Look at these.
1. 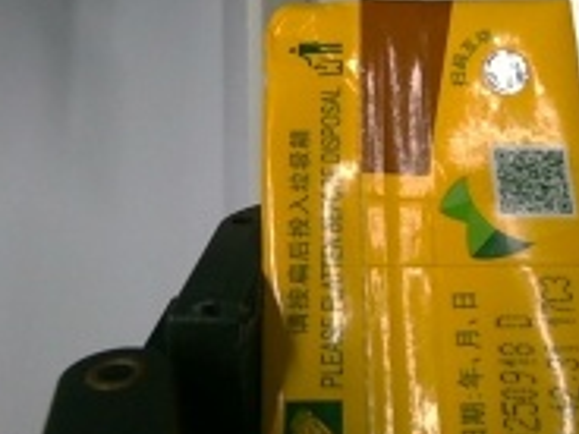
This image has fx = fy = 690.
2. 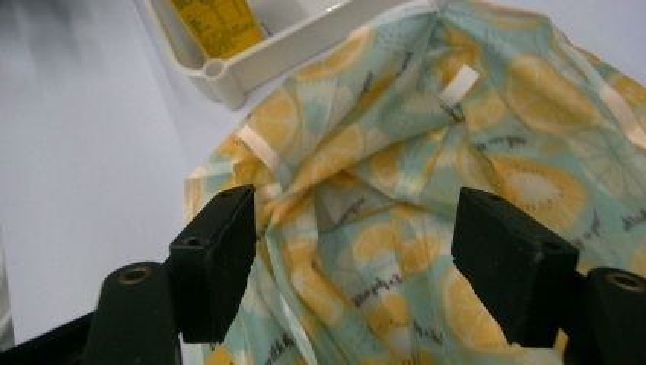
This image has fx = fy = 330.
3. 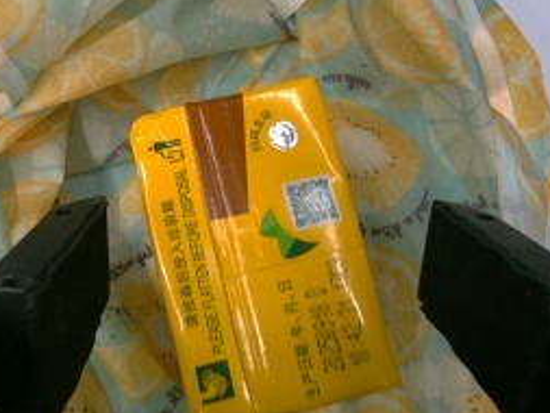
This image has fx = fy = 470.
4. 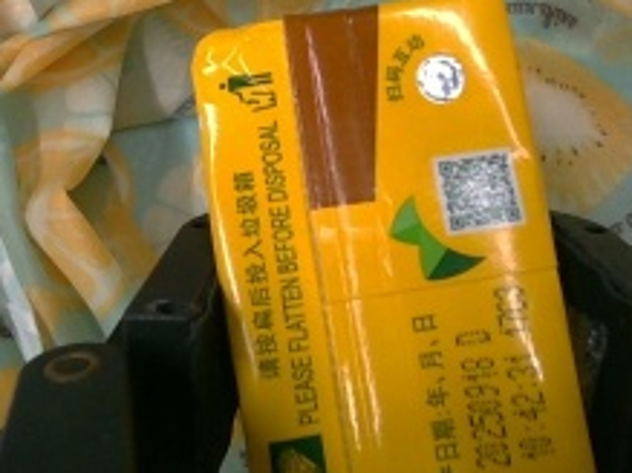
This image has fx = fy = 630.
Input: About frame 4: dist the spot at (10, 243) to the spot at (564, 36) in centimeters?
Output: 14.2
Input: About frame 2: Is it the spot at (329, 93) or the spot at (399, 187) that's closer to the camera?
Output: spot at (329, 93)
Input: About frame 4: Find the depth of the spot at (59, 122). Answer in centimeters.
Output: 14.9
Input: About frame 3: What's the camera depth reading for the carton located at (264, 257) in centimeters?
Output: 9.1
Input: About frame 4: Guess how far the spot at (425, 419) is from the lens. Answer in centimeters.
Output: 7.4
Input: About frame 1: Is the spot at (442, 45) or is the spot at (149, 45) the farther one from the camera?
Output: spot at (149, 45)
